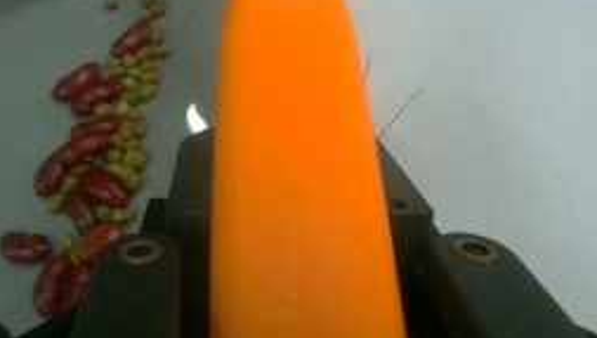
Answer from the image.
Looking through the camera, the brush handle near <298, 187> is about 73 mm away.
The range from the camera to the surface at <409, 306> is 82 mm.
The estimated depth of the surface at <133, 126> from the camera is 148 mm.
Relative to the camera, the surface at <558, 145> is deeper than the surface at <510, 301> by 80 mm.
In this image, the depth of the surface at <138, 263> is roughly 69 mm.
